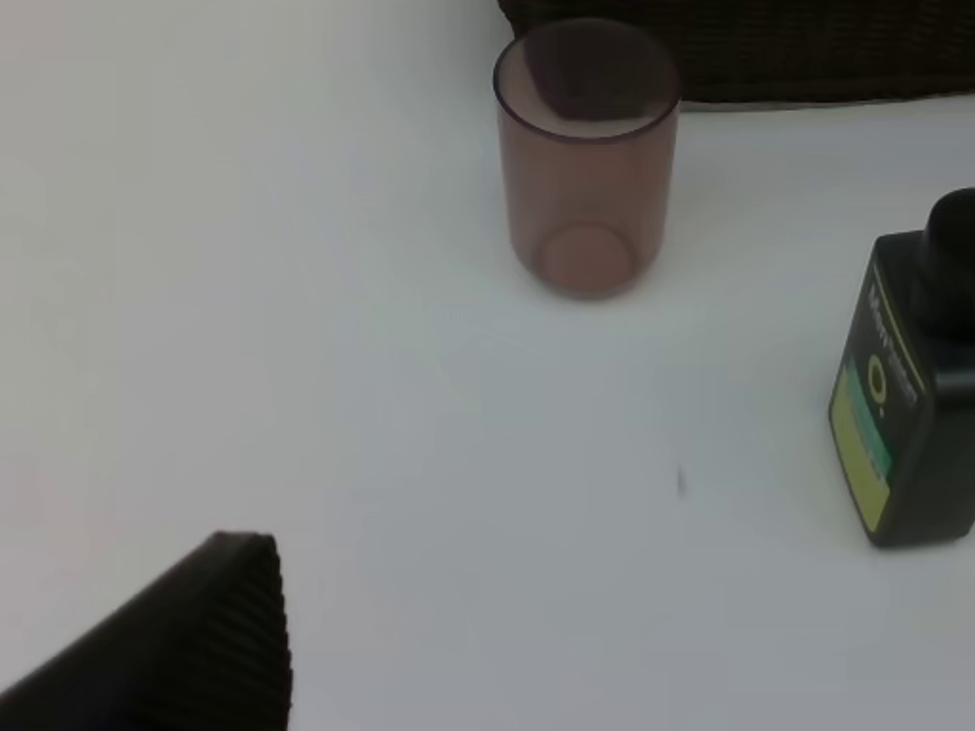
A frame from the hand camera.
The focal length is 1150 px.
The gap between the jaw tips and the label located at (880, 387) is about 0.263 meters.
The side offset from the fingertips to the mauve cup works out to 0.010 meters to the left.
Measured from the camera, the mauve cup is 0.438 meters away.
